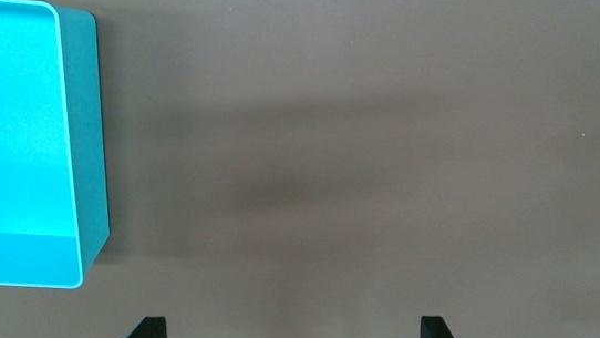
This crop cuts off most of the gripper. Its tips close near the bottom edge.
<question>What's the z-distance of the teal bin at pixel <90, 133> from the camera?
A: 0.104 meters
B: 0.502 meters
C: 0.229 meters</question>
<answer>B</answer>
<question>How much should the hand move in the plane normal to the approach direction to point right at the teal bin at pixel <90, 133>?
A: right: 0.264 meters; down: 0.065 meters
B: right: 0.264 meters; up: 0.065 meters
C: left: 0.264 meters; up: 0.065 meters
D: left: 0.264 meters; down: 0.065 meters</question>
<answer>C</answer>
